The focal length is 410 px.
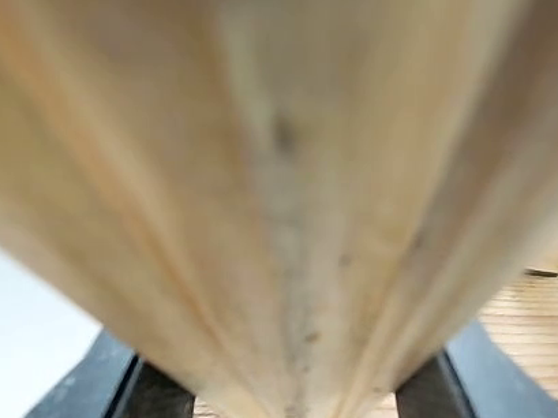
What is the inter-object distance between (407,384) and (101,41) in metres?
0.070

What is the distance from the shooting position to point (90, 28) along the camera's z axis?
36mm

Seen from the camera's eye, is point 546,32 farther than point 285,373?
No

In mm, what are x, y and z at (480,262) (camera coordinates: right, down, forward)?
(25, 7, 49)

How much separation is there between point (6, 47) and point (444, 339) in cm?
6.4

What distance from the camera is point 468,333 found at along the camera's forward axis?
0.216 feet

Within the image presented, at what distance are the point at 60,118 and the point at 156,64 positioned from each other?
0.033 feet

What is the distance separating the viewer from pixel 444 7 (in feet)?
0.110

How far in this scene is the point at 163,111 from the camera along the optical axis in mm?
37

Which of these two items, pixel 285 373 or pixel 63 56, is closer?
pixel 63 56

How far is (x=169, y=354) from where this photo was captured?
0.064m

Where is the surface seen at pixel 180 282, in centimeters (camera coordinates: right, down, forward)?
(-1.2, 0.9, 5.2)

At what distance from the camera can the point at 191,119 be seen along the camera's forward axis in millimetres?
38

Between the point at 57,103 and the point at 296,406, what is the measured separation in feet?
0.207

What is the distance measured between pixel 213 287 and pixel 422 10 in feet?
0.120

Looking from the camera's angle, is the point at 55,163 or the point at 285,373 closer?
the point at 55,163

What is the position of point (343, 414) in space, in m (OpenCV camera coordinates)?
(0.014, 0.044, 0.084)

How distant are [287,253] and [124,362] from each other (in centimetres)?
3.6

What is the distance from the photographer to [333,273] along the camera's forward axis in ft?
0.162

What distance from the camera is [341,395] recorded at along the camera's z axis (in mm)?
73

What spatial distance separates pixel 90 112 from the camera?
0.038m
